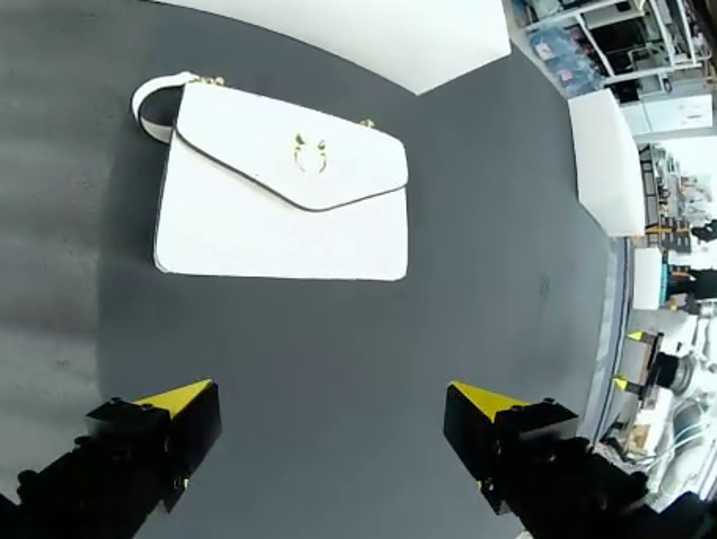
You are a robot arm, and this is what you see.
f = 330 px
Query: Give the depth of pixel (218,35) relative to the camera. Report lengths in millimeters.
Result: 242 mm.
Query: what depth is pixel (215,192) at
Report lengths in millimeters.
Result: 190 mm.
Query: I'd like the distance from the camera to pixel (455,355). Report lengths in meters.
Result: 0.424 m.
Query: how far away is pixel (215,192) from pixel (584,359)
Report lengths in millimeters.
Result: 986 mm.
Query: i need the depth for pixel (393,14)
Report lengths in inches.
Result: 9.2 in.
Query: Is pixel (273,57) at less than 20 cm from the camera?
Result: No.
